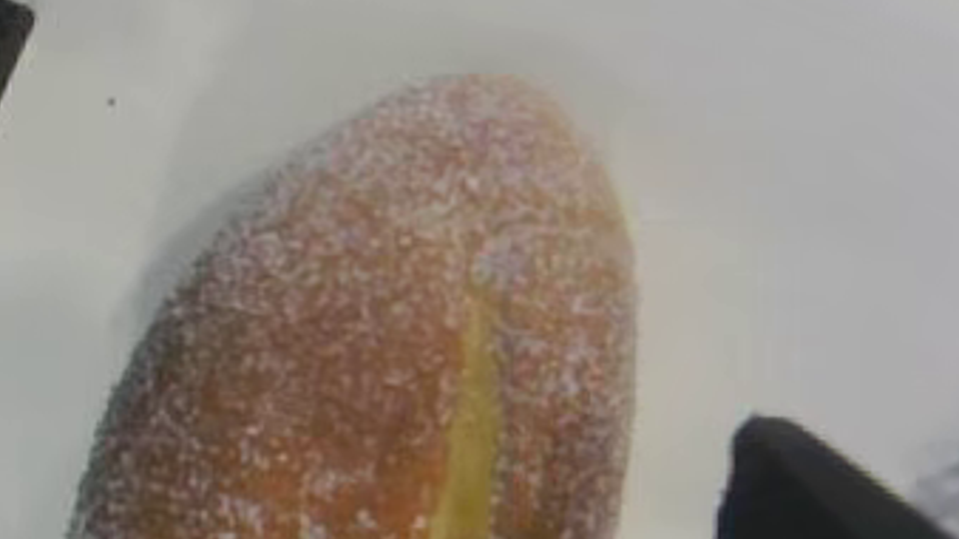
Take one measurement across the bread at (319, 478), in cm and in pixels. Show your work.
Real size ≈ 5.9 cm
Opposite edges: (94, 450), (618, 515)
Apparent size = √((618 - 94)² + (515 - 450)²) = 528 px
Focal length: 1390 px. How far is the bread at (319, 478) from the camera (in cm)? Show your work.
Depth = focal length · real size / apparent size = 1390 · 5.9 / 528 = 15.5 cm
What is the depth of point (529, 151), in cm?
16.9
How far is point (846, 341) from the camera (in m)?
0.19
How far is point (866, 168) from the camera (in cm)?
19.3
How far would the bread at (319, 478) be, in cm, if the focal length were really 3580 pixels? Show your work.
Depth = focal length · real size / apparent size = 3580 · 5.9 / 528 = 40.0 cm
